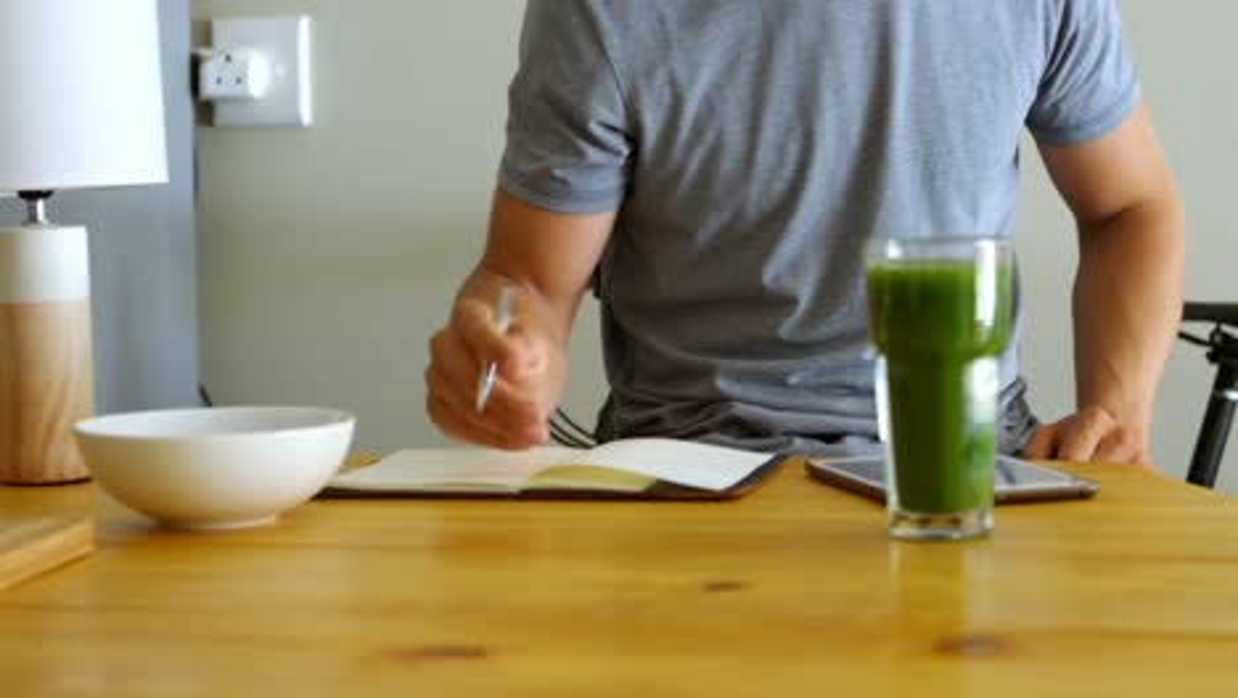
The distance between the lens and the black tablet @ 1006,479 is 5.4 ft.
From the viewpoint of this photo, the tall glass @ 940,376 is 4.9 ft away.
The estimated distance from the open notebook @ 567,471 to the pen @ 490,366 is 0.3 ft.
From the camera, point 1152,305 is more distant than the pen @ 490,366 by 1.6 ft.
